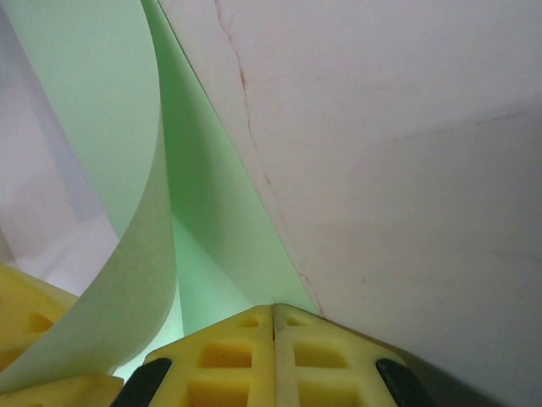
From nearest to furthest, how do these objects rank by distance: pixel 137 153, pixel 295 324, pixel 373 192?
pixel 373 192
pixel 295 324
pixel 137 153

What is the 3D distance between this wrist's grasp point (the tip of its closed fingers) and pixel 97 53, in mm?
103

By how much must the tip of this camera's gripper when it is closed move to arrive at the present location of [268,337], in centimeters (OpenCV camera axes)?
(-0.2, -0.5, -2.2)

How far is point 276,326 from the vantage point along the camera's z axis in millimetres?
78

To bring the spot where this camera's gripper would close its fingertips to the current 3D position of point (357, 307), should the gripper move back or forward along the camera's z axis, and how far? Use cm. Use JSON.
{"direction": "back", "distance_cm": 2.2}

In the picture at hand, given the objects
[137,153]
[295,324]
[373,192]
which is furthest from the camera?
[137,153]

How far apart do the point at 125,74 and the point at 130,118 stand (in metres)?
0.014

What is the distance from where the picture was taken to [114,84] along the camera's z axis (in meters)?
0.110

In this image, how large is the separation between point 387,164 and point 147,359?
5.8 centimetres

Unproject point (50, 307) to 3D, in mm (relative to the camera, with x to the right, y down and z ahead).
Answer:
(-55, 26, 83)

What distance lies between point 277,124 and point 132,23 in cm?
5.6

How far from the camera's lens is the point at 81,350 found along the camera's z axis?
0.074 metres

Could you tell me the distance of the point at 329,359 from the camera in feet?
0.239

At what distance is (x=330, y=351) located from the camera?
0.072 m

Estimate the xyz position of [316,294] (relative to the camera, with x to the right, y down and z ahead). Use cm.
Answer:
(1.1, 2.2, 8.0)

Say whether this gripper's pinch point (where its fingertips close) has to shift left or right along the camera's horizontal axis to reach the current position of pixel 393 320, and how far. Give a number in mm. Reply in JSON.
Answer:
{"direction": "right", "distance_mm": 24}

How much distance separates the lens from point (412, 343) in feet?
0.214

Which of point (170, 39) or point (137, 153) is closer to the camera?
point (170, 39)

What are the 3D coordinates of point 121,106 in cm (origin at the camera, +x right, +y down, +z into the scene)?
(-5.0, -3.3, 11.2)

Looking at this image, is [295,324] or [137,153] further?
[137,153]

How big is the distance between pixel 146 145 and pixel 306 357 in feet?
0.265

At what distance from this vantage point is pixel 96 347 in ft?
0.255

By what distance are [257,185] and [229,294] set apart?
0.043 m

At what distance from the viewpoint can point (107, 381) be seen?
0.077m

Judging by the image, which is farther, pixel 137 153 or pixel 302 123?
pixel 137 153

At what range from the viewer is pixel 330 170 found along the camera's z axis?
0.212 feet

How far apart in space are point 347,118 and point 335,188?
0.014 meters
